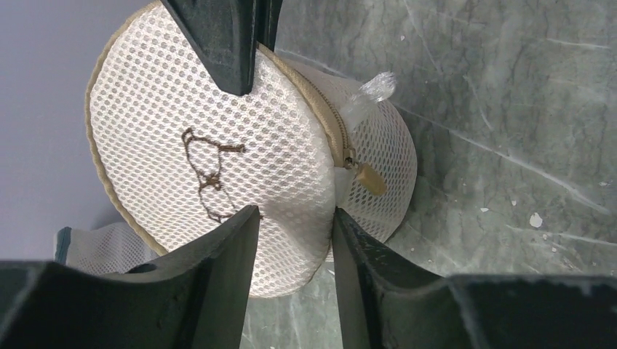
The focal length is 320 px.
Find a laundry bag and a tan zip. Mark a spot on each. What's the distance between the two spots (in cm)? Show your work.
Laundry bag: pixel (204, 152), depth ≈ 15.2 cm
Tan zip: pixel (328, 116), depth ≈ 12.8 cm
Offset across the image ≈ 6.0 cm
Depth offset = 15.2 - 12.8 = 2.4 cm
Distance = √(offset across the image² + depth offset²) = √(6.0² + 2.4²) = 6.5 cm
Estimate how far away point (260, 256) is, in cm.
16.3
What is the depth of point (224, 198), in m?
0.16
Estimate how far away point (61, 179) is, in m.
0.48
